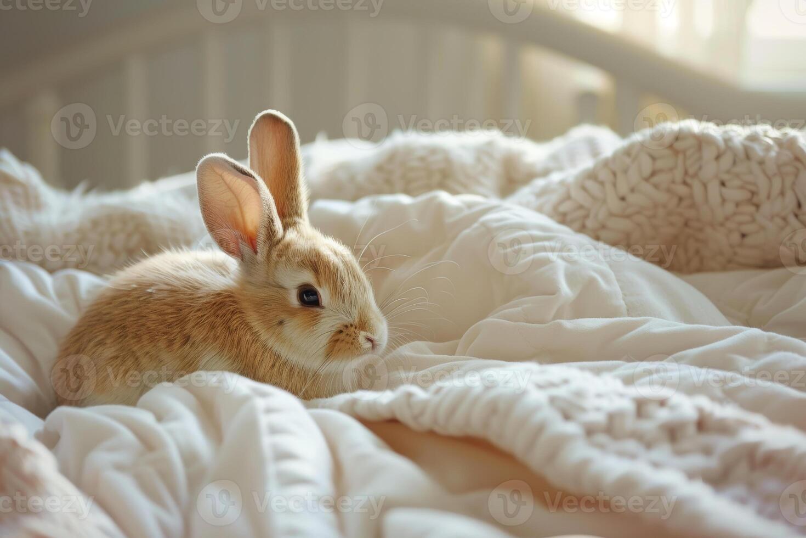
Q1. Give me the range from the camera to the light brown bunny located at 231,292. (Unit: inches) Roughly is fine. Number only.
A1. 19

